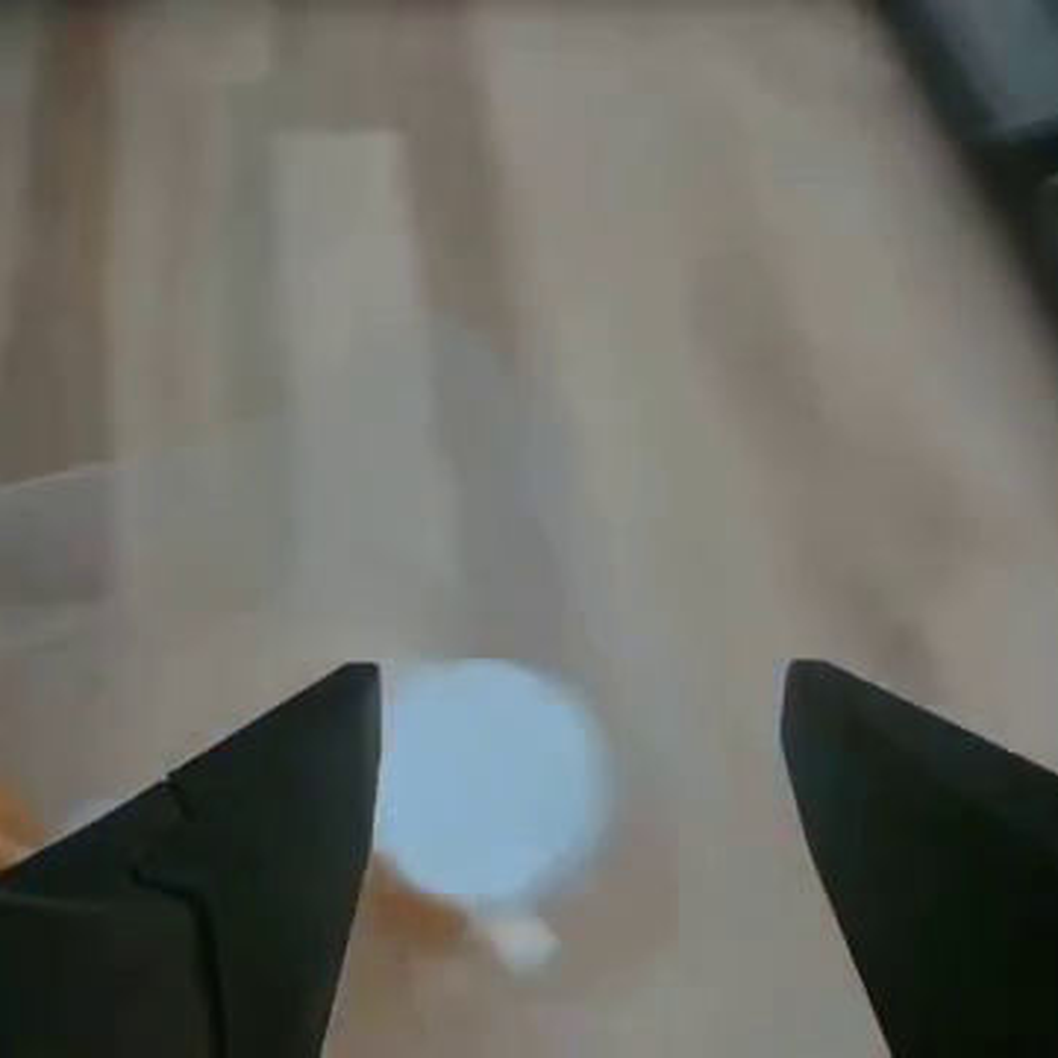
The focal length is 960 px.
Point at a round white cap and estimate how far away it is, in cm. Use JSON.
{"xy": [495, 762], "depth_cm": 17.1}
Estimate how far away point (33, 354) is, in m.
0.28
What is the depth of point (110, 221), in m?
0.31
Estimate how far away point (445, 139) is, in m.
0.35
